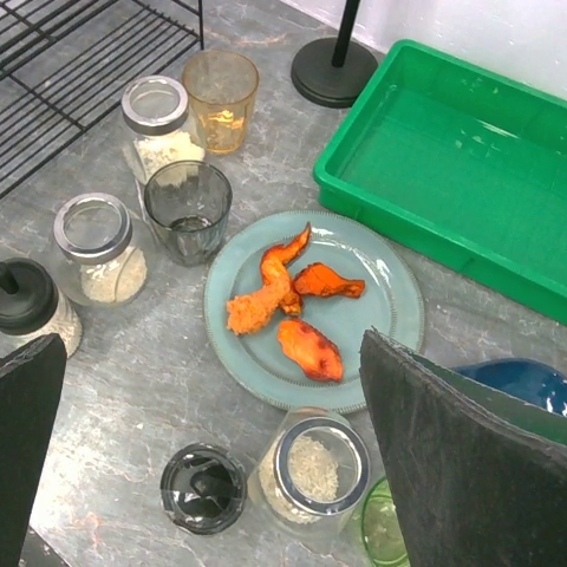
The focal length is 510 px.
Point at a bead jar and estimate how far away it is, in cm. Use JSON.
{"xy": [104, 256], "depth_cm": 44.6}
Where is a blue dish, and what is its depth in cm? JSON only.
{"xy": [525, 378], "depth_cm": 46.9}
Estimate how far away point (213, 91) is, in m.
0.59
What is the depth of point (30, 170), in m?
0.59
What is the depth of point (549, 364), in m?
0.51
